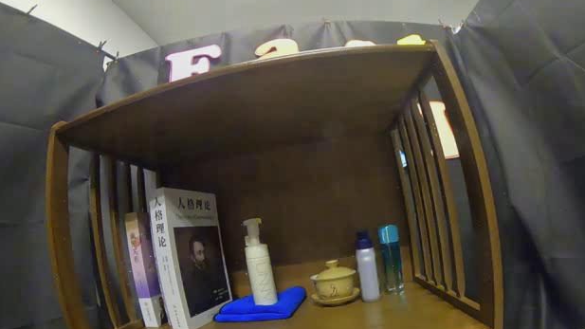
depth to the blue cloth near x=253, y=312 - 45 centimeters
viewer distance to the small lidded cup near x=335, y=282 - 48 centimeters
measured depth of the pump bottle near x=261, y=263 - 53 centimeters
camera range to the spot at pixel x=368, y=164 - 67 centimeters
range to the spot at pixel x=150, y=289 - 47 centimeters
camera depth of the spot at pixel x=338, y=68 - 40 centimeters
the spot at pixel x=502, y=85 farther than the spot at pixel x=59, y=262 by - 76 centimeters
